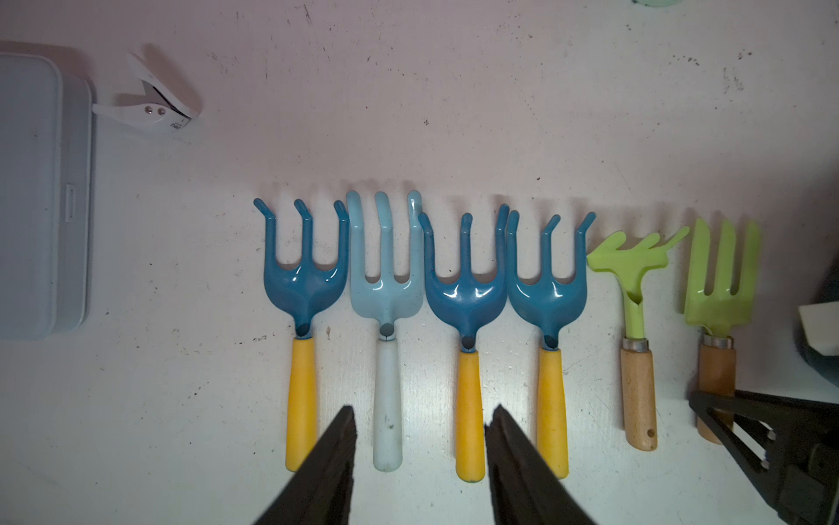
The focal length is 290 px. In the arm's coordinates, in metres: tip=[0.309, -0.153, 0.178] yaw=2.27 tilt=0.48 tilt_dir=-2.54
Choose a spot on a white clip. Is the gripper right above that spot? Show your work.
White clip: at (153, 117)
Where the gripper would land: (410, 320)
Gap right in the picture ≈ -0.201 m
Gap up in the picture ≈ 0.155 m
Picture right, in the arm's axes = (cos(yaw), sin(yaw)) = (cos(2.27), sin(2.27)) = (-0.644, 0.765)
Picture up, in the arm's axes = (-sin(yaw), cos(yaw)) = (-0.765, -0.644)
Move = gap right × picture right + gap up × picture up = -0.201 × (-0.644, 0.765) + 0.155 × (-0.765, -0.644) = (0.011, -0.254) m
Goal = tip + move = (0.309, -0.153) + (0.011, -0.254) = (0.320, -0.407) m
Distance to move = √(0.011² + (-0.254)²) = 0.254 m
Lined up (within 0.02 m)? 0.254 ≥ 0.02, so no
